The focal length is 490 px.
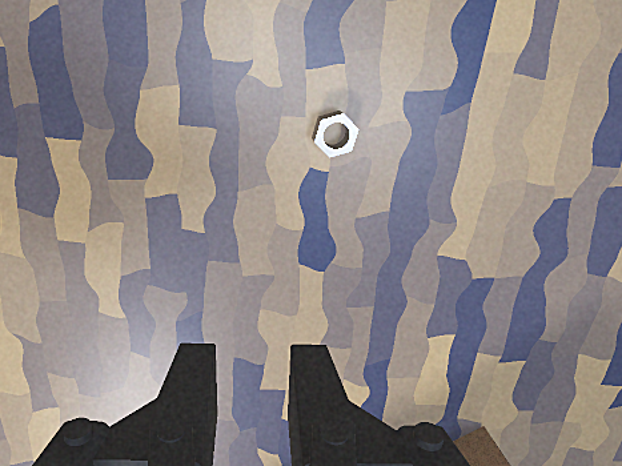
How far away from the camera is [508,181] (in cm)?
23.1

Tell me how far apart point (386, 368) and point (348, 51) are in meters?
0.158

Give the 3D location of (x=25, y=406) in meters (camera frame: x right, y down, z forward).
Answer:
(-0.150, 0.092, 0.243)

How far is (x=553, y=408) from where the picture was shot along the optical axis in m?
0.288

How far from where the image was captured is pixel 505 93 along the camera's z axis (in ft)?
0.704

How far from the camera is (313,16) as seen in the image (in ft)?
0.627

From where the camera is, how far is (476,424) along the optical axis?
0.286m

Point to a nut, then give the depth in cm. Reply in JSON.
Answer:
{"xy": [344, 143], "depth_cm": 20.7}

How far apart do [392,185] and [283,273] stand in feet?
0.210

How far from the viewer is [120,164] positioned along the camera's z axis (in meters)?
0.201

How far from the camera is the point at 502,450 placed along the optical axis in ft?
0.974

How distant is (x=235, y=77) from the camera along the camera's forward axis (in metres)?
0.195

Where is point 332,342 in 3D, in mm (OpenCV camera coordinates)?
(10, 55, 252)
